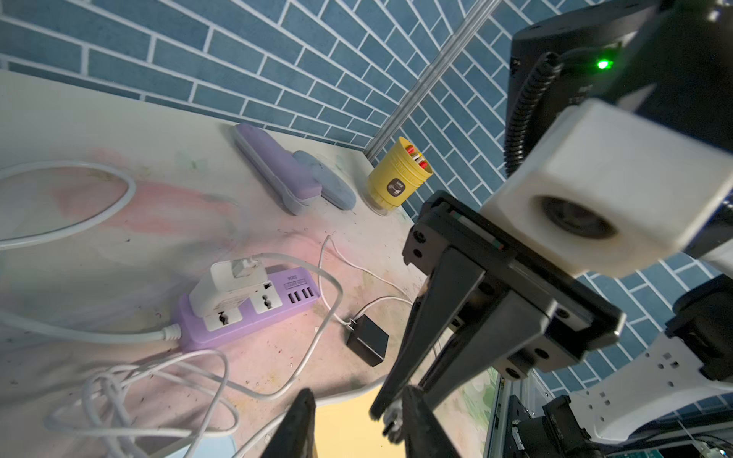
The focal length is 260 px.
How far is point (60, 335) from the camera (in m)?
0.19
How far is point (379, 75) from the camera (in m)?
0.64
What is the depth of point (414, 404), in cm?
8.1
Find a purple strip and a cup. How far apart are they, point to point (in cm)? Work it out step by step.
Purple strip: pixel (234, 330), depth ≈ 24.6 cm
Cup: pixel (398, 178), depth ≈ 58.7 cm
Gap in the image plane ≈ 30.4 cm
Depth gap = 58.7 − 24.6 = 34.1 cm
Distance = √(gap in the image plane² + depth gap²) = √(30.4² + 34.1²) = 45.7 cm
